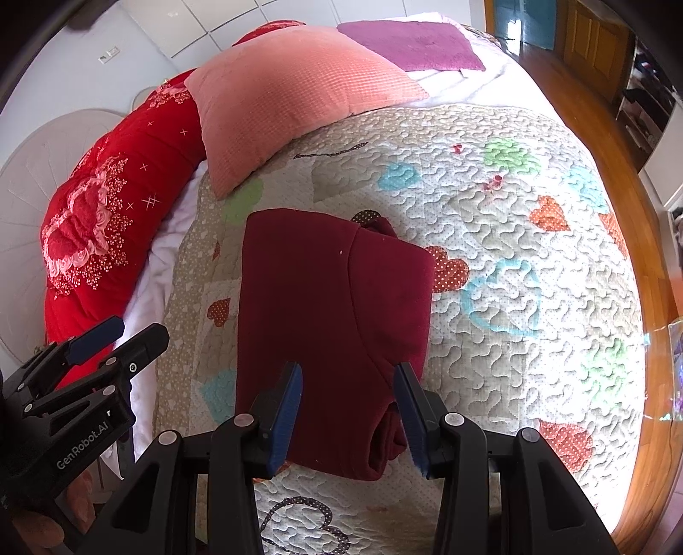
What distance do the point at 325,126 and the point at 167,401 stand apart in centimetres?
54.3

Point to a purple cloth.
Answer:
[410, 43]

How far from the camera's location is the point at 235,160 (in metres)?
0.362

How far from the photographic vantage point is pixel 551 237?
24.0 centimetres

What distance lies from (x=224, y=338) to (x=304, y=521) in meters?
0.265

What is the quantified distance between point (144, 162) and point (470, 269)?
614 mm

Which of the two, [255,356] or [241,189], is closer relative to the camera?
[255,356]

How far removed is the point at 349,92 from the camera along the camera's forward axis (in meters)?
0.327

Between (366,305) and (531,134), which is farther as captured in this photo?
(531,134)

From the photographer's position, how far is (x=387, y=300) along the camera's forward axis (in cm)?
22.7

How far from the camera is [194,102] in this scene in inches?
16.06

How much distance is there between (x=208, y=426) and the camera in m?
0.301

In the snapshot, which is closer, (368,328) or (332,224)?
(368,328)

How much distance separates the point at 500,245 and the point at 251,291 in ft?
0.932

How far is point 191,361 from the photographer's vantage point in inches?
13.46

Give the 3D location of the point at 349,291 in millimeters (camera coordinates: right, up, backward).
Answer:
(6, 8, -235)

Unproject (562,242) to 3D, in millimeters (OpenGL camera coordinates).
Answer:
(270, 72, -233)

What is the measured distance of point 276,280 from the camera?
255 millimetres
